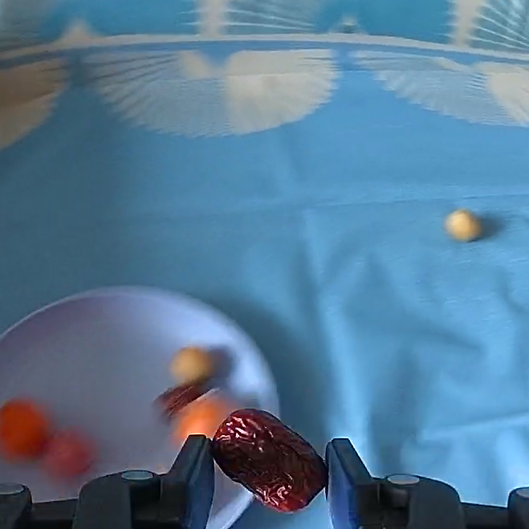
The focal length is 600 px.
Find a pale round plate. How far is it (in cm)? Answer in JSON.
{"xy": [91, 355], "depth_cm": 37.6}
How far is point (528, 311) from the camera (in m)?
0.42
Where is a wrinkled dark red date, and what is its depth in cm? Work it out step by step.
Pixel: (260, 453)
Endpoints: (222, 424), (315, 495)
Apparent size = √((315 − 222)² + (495 − 424)²) = 117 px
Real size ≈ 2.9 cm
Distance from the camera = focal length × real size / apparent size = 600 × 2.9 / 117 = 14.9 cm
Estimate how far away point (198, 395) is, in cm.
35.2
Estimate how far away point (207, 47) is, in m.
0.61
